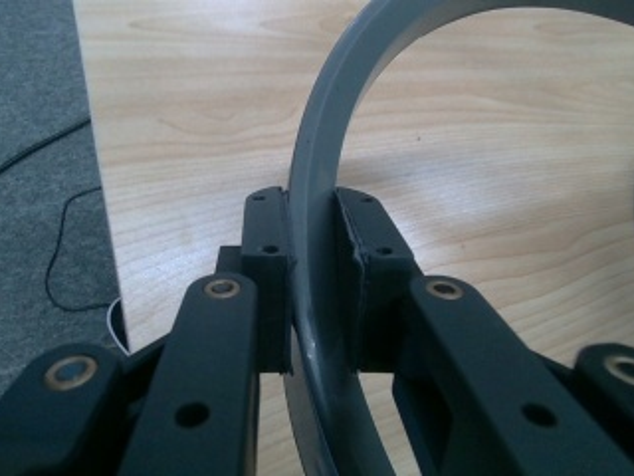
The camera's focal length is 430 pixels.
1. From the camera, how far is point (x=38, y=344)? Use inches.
around 27.5 in
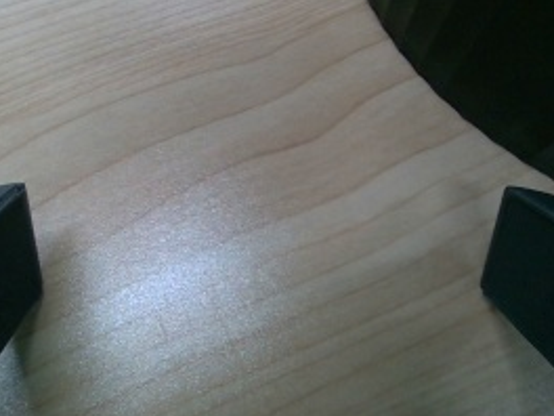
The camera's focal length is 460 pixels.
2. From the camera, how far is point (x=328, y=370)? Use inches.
around 3.6 in
